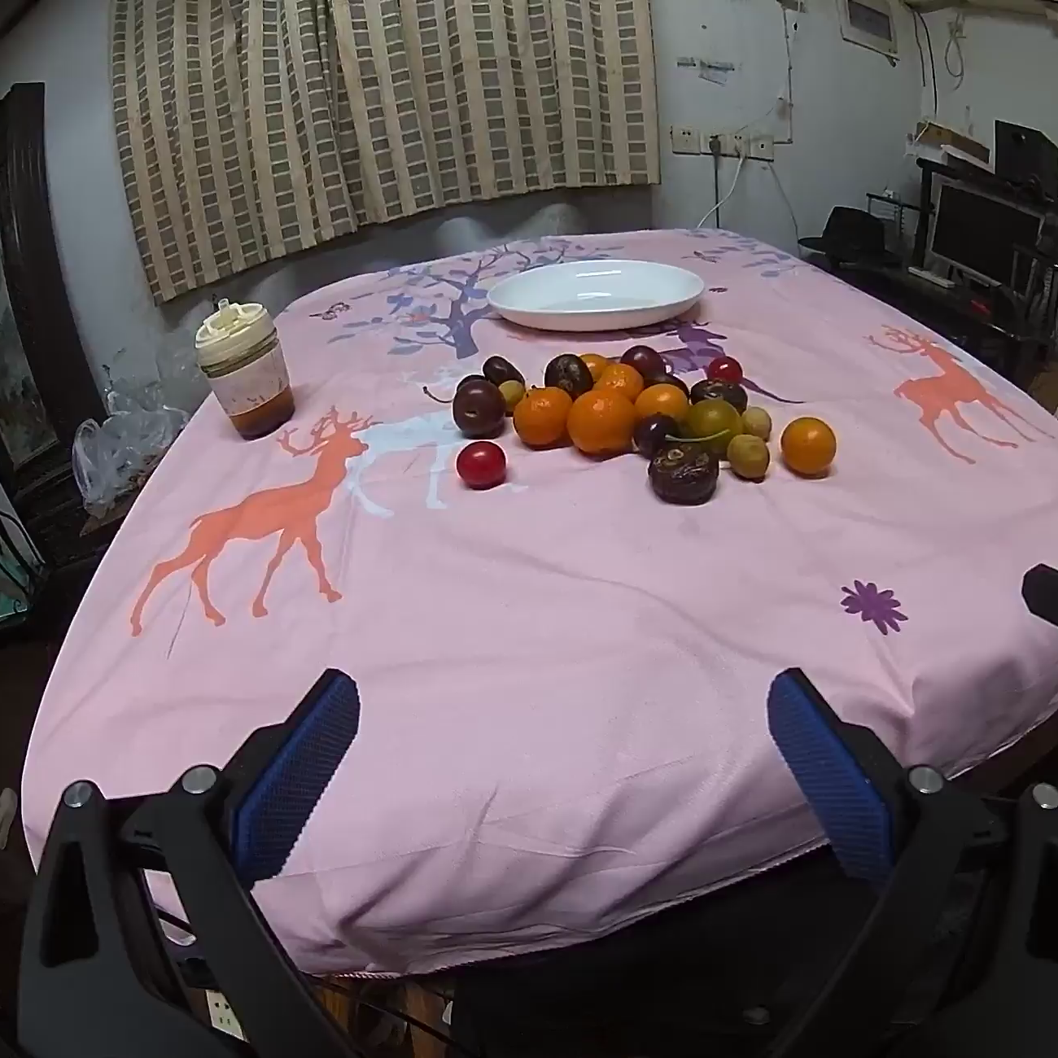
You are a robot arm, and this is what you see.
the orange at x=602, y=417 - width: 4.2 centimetres
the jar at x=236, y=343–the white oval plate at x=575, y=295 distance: 41.2 centimetres
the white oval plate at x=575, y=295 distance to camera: 59.1 centimetres
